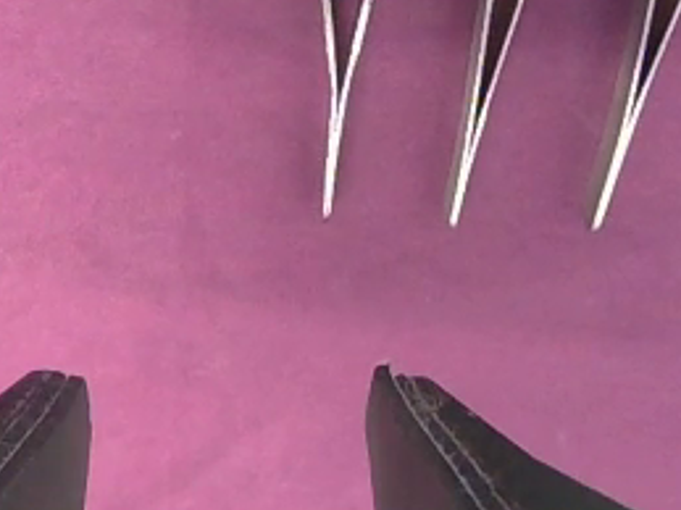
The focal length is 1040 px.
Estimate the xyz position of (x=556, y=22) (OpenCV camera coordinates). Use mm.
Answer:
(39, -42, 193)

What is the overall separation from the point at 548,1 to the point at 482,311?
73 mm

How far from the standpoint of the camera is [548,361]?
243mm

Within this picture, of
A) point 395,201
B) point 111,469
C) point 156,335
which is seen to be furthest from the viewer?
point 111,469

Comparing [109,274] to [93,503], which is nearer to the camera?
[109,274]

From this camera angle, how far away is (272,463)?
0.263 metres

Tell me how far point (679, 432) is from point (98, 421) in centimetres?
14.1

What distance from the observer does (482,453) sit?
0.108 metres

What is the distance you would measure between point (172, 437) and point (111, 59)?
0.103 metres

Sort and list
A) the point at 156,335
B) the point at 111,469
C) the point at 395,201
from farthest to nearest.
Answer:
the point at 111,469 → the point at 156,335 → the point at 395,201

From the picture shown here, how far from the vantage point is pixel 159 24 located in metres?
0.191

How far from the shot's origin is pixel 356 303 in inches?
9.14

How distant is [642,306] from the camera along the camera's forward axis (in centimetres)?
23.3

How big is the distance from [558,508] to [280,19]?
0.123 metres

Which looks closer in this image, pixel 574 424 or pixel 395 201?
pixel 395 201

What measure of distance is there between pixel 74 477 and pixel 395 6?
10.3 cm

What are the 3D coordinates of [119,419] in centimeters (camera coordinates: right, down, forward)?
(-5.5, 4.1, 25.2)

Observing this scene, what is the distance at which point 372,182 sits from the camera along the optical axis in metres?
0.213

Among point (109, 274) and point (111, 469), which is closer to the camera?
point (109, 274)

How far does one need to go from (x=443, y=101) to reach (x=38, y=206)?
3.41 inches

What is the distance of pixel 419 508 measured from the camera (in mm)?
114

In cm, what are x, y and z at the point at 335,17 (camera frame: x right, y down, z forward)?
(-0.1, -4.4, 19.1)

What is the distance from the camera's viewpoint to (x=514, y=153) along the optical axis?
8.27 inches
